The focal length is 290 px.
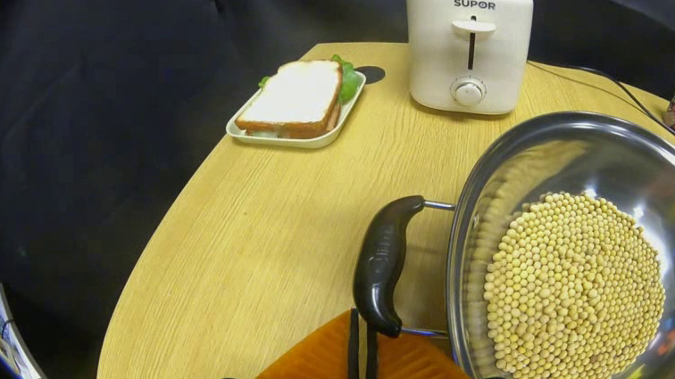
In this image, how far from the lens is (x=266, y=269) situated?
196 mm

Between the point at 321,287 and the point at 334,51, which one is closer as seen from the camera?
the point at 321,287

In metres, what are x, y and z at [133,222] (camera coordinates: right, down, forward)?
(-0.437, 0.075, 0.491)

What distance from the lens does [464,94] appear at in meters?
0.234

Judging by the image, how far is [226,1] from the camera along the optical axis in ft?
1.386

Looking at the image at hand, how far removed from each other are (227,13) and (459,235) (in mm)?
604

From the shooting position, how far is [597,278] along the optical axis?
12.7 cm

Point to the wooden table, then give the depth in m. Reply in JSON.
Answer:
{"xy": [230, 243], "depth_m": 0.217}

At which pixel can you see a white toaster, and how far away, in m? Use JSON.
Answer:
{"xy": [469, 42], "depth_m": 0.194}

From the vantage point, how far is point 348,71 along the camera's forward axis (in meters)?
0.310

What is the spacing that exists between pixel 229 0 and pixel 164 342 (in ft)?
2.058

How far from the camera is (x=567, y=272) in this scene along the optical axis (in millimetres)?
141

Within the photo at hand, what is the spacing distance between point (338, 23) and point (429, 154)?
42.1 centimetres

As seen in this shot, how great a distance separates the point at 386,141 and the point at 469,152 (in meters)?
0.079

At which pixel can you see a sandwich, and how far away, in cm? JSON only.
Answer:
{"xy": [295, 97], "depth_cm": 27.6}

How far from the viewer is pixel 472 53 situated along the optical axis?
20.2 cm

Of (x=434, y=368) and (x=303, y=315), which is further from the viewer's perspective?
(x=303, y=315)

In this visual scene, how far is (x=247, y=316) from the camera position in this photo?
17.3 cm

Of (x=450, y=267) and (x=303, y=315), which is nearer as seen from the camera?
(x=450, y=267)

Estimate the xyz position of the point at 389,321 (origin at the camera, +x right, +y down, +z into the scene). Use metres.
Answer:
(0.020, 0.062, 0.105)

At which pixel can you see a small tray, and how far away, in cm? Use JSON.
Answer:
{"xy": [323, 142], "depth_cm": 26.0}
